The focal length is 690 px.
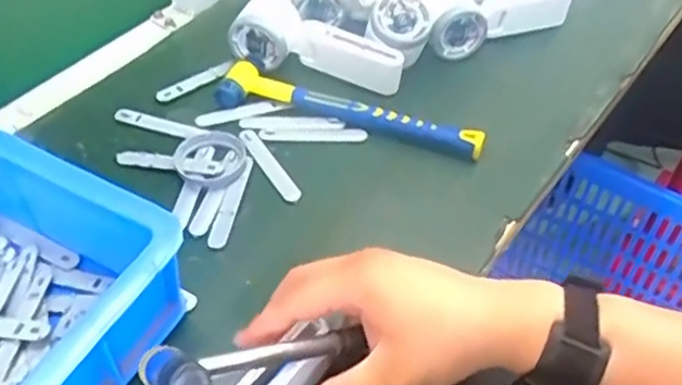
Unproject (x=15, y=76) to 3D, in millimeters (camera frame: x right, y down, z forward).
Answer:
(-663, -236, 1407)

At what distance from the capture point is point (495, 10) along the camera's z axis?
0.689 m

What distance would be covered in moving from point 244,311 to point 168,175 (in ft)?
0.470

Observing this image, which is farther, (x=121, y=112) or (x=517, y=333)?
(x=121, y=112)

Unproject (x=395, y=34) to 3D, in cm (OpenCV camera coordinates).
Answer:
(5.1, -14.7, 64.1)

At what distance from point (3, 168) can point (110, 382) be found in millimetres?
168

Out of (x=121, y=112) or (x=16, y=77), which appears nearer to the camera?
(x=121, y=112)

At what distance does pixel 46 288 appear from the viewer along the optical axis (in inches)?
19.30

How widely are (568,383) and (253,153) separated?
318 millimetres

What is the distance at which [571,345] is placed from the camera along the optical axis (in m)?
0.395

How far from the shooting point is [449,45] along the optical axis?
2.228 feet

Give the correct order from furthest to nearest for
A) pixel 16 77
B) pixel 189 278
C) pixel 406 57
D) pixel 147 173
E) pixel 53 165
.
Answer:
pixel 16 77 > pixel 406 57 > pixel 147 173 > pixel 189 278 > pixel 53 165

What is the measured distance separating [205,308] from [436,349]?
0.598 feet

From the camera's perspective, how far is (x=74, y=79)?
692 millimetres

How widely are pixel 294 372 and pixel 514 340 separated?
0.132 m

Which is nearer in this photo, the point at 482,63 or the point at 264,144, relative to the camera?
the point at 264,144

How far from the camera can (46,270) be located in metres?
0.502

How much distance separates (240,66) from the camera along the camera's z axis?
2.114 ft

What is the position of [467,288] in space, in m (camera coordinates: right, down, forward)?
(0.078, 0.059, 0.425)

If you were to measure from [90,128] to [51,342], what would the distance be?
0.223 metres

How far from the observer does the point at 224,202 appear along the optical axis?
0.561m

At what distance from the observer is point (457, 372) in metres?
0.404

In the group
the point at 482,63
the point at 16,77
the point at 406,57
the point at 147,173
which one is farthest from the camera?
the point at 16,77
